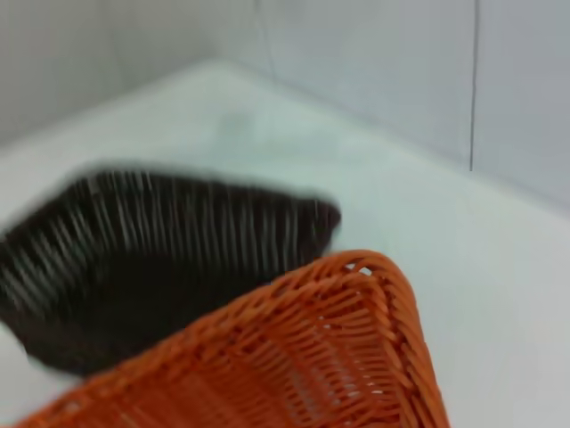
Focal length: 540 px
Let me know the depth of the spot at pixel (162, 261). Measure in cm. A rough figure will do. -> 58 cm
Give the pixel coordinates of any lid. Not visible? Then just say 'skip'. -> skip
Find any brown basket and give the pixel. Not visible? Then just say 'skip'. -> (151, 259)
